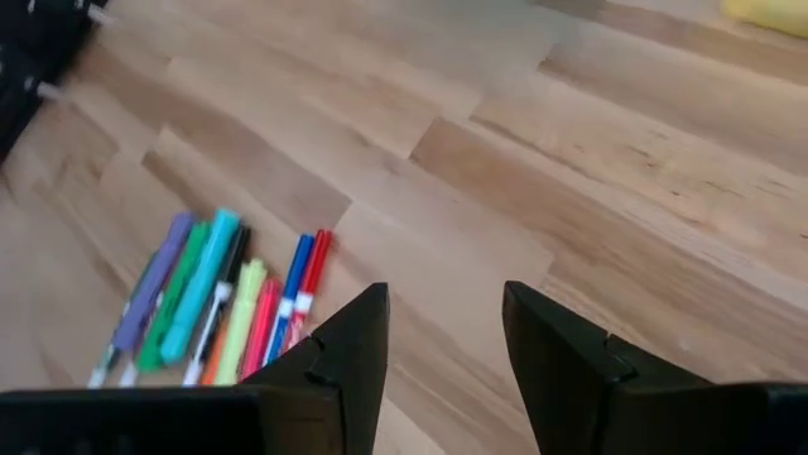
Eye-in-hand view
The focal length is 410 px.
Measure the gap from the fingertips to the red marker at (x=304, y=298). (in mm) 195
Does the direction the gripper faces take it within 50 mm of the blue marker at (x=307, y=240)? No
What is the depth value of the pale purple marker at (x=133, y=324) in mm? 334
How far left or right should I steer the arm to line up with the pale purple marker at (x=133, y=324) in mm? Positive means right. -238
